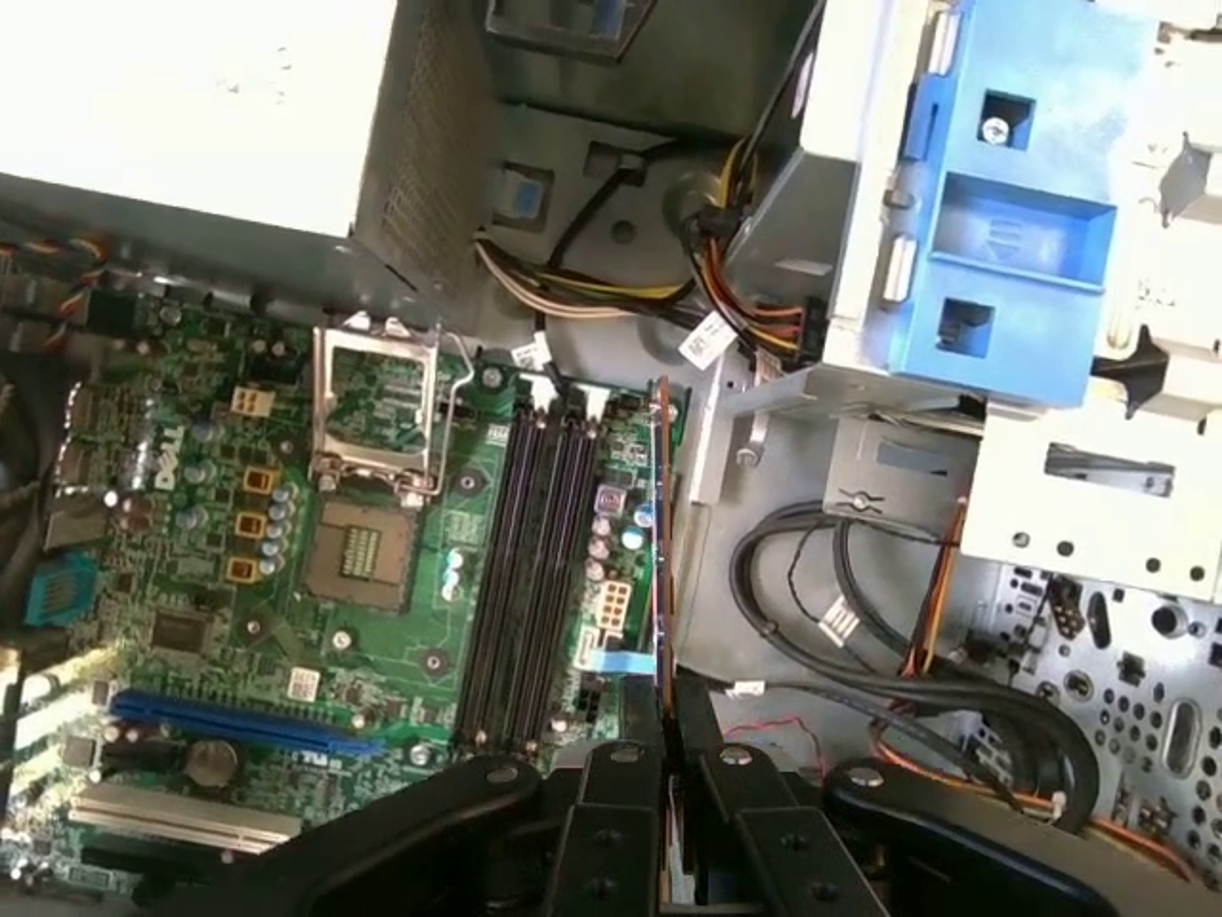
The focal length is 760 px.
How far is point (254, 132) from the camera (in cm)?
16.1
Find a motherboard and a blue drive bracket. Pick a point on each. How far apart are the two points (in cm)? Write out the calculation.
Motherboard: pixel (350, 554), depth: about 30.5 cm
Blue drive bracket: pixel (1012, 138), depth: about 15.6 cm
Gap across the image: about 21.7 cm
Depth gap = 30.5 - 15.6 = 14.9 cm
Total distance = sqrt(gap across the image^2 + depth gap^2) = sqrt(21.7^2 + 14.9^2) = 26.3 cm
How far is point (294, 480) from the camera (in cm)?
30.4
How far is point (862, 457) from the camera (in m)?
0.266
